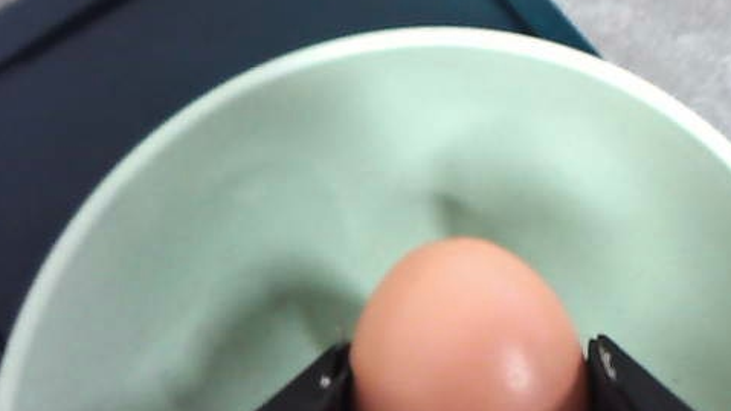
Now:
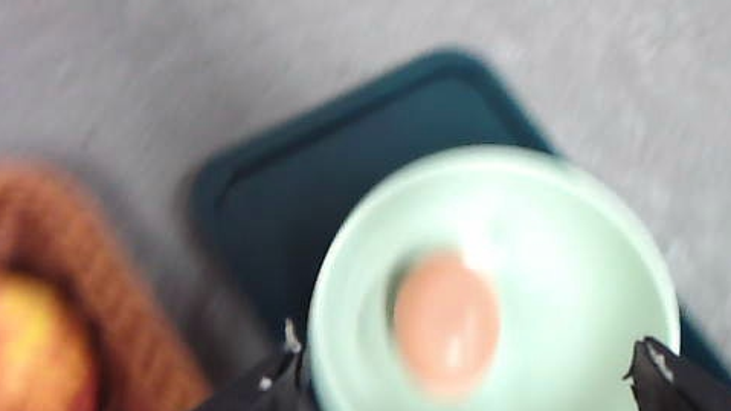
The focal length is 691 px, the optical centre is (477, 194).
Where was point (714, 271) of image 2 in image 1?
out of view
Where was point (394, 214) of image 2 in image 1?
[208, 180]
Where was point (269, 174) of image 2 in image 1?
[2, 102]
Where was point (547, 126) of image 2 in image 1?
out of view
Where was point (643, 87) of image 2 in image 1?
out of view
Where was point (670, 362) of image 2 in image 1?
on the gripper
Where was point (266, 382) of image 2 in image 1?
on the gripper
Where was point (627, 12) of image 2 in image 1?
out of view
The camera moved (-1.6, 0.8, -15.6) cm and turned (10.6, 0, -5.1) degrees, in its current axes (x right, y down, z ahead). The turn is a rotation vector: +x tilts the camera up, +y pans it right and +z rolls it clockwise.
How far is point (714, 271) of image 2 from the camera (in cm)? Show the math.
Same point in image 1: out of view, so can't triangulate
Estimated depth ≈ 34.5 cm
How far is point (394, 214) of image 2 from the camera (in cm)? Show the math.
Same point in image 1: (208, 180)
Lens distortion: small
Corrected for the turn = (208, 180) rotated by (-10.6, 0, 5.1) degrees = (202, 284)
Shift in x = 202 - 394 = -192 px
Pixels from centre = 202 - 477 = -275 px
Depth = (focal length × move right - pixels from centre × move ahead) / shift = (691 × (-1.6) - (-275) × (-15.6)) / (-192) = (-1105.6 - 4290) / (-192) = -5395.6 / (-192) = 28.1 cm
